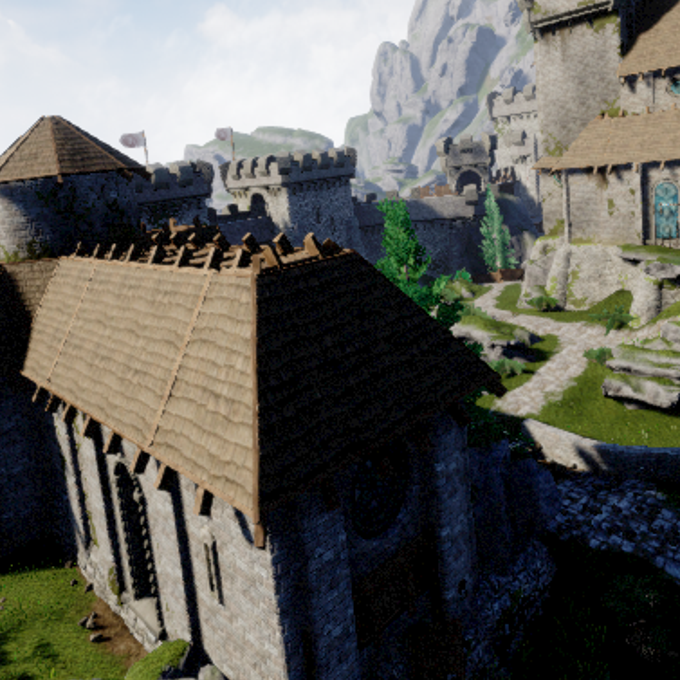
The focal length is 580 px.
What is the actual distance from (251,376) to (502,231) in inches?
2328

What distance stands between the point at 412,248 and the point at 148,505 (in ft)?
32.7

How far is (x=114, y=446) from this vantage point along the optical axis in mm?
12880

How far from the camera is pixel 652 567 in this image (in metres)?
17.6

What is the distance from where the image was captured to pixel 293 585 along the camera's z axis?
1075 centimetres

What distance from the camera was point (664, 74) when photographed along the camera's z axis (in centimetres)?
3972

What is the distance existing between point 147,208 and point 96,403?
37107 mm

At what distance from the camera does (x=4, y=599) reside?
16555 mm

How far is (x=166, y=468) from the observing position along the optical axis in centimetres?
1128

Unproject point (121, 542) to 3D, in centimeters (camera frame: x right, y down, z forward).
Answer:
(-583, 522, 1555)

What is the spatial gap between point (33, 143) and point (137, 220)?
4.62 meters

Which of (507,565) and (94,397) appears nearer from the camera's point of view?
(94,397)

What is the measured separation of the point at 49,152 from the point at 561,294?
124 feet

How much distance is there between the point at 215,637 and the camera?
12.7 meters

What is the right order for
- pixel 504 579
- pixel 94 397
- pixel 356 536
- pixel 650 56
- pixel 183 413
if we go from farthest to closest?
pixel 650 56 → pixel 504 579 → pixel 94 397 → pixel 356 536 → pixel 183 413

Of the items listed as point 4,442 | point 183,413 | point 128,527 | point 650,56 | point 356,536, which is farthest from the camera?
point 650,56

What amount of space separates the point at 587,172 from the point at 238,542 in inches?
1587

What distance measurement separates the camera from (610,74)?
4222 cm

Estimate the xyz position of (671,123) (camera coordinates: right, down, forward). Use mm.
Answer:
(21390, -14395, 39169)

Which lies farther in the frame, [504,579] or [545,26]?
[545,26]

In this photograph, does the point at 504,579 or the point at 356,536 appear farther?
the point at 504,579

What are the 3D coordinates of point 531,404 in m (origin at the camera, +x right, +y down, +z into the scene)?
(9.24, 2.94, 31.22)

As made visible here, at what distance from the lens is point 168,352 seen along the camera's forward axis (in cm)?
1218
